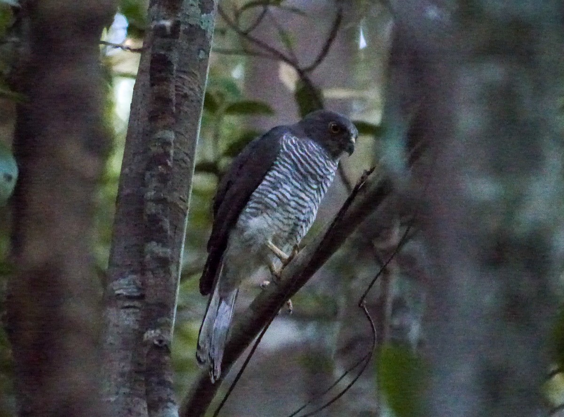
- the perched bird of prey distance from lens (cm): 135
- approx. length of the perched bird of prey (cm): 29
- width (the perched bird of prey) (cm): 10
